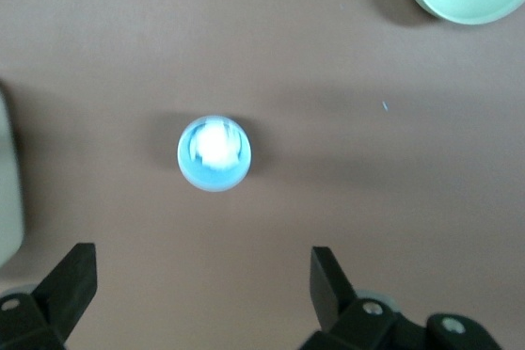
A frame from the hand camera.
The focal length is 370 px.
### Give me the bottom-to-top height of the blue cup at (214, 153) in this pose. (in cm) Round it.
7 cm

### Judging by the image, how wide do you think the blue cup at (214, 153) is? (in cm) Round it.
8 cm

